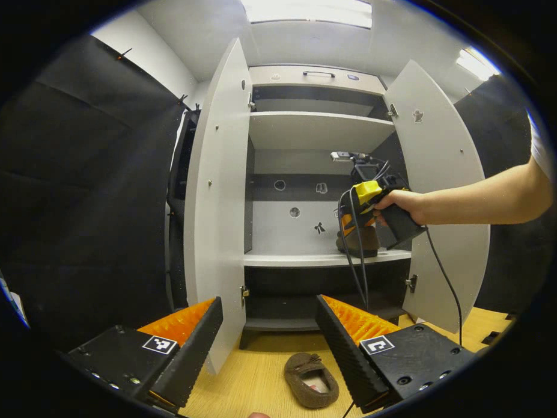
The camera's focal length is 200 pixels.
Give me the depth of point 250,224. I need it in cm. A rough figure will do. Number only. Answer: 67
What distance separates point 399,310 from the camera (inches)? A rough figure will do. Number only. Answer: 15
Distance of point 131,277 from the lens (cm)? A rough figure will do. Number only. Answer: 65
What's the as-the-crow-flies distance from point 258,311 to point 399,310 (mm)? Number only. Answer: 406
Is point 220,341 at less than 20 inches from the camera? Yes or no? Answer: yes
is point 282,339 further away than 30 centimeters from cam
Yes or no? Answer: yes
